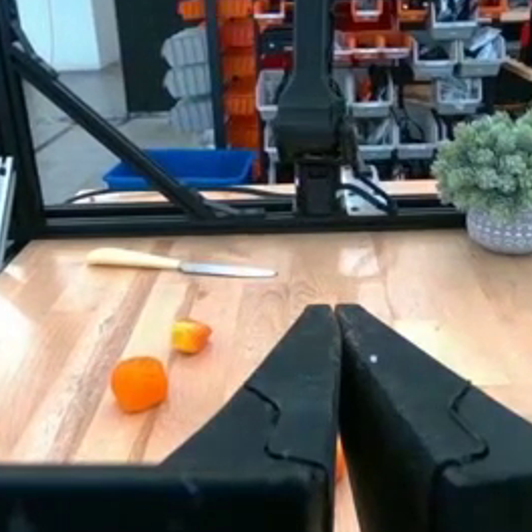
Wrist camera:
The breadth of the small orange fruit at pixel (140,385) is about 4.0 cm.
